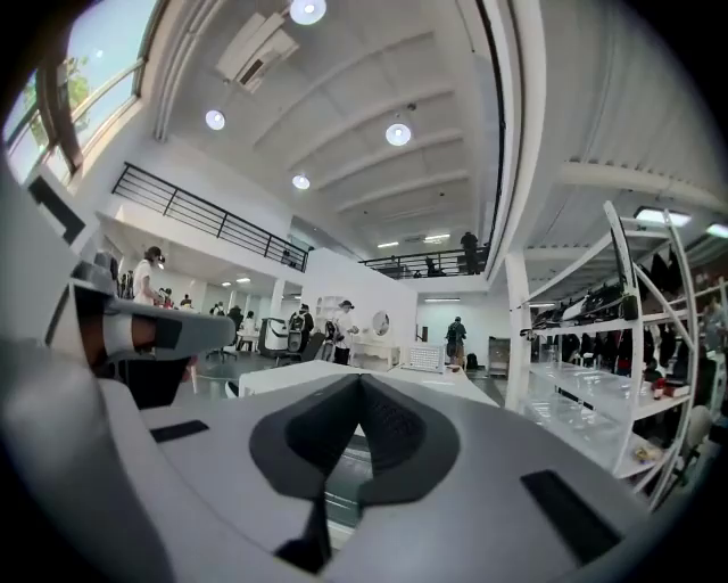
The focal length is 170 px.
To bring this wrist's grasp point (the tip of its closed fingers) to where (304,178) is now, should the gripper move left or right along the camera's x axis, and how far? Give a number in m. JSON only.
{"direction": "left", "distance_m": 1.611}

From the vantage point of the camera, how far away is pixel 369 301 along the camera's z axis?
4066mm

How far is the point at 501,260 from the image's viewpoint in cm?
244.2

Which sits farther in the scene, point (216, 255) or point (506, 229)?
point (216, 255)

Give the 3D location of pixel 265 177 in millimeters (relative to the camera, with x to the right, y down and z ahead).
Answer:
(-3121, -3605, 4513)

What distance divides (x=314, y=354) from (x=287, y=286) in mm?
4130

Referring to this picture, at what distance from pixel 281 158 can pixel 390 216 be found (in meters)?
4.349

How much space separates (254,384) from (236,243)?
208.19 inches

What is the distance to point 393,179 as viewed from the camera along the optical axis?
490.4 centimetres

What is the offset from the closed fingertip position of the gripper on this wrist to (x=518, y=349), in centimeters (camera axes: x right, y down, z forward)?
(211.7, 75.9, 168.9)

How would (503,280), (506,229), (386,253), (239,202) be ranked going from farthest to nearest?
(386,253) > (239,202) > (503,280) > (506,229)

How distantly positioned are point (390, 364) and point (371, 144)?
558.6cm

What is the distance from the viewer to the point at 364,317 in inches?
158.17

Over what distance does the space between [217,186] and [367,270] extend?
4.949 m

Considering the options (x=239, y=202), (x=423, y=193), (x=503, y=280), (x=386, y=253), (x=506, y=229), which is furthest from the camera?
(x=386, y=253)

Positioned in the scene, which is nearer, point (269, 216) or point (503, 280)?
point (503, 280)

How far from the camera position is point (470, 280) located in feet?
13.741

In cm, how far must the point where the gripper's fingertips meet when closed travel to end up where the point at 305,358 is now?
220.5

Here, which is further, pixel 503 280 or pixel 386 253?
pixel 386 253

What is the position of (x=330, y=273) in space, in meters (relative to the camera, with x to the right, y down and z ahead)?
(-0.931, -0.444, 4.870)

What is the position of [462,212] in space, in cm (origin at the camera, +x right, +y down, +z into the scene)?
(352.2, -272.3, 529.4)

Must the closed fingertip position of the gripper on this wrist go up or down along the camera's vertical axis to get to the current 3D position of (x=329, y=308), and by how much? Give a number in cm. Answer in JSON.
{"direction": "down", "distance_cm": 45.2}

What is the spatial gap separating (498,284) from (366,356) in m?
3.496

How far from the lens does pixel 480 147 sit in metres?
2.654

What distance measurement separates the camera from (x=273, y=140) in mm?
3726

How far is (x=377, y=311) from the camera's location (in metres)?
3.912

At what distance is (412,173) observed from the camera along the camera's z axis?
459.3 cm
